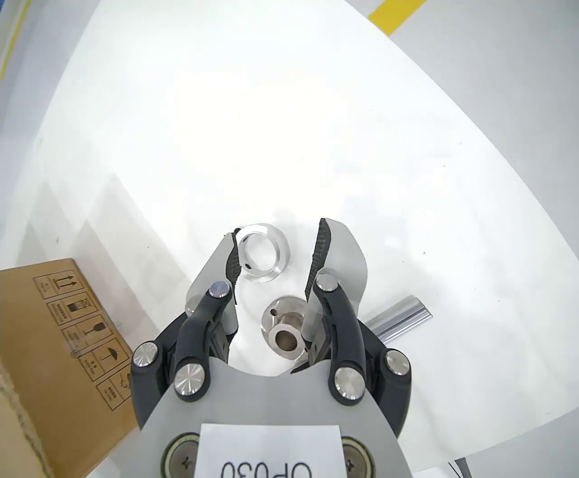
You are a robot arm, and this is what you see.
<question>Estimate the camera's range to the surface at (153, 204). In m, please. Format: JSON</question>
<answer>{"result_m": 0.230}</answer>
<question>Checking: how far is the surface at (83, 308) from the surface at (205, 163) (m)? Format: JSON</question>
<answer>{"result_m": 0.252}</answer>
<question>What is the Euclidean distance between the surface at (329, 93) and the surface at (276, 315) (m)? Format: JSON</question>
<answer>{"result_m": 0.181}</answer>
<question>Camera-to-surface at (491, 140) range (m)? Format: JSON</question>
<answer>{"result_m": 0.128}</answer>
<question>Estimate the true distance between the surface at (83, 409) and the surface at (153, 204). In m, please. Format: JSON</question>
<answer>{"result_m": 0.223}</answer>
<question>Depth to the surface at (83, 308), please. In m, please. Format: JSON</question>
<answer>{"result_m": 0.267}</answer>
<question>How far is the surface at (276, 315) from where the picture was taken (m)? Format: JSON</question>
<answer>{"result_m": 0.180}</answer>
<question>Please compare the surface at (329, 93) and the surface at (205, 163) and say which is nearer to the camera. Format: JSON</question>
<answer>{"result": "surface at (329, 93)"}</answer>
